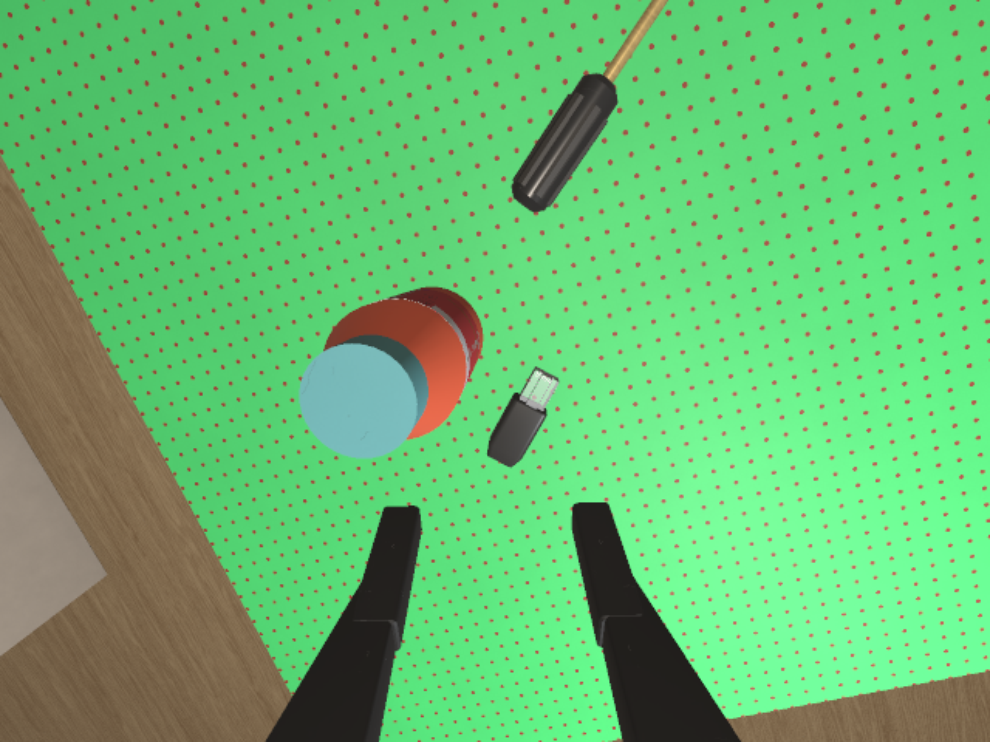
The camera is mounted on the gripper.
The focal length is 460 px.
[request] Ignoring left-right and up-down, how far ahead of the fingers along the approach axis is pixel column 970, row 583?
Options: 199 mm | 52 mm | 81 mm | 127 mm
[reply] 52 mm
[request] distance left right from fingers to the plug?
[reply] 12 mm to the right.
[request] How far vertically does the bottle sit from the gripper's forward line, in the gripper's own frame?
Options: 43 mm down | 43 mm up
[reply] 43 mm up
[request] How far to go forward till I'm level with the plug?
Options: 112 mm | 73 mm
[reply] 73 mm
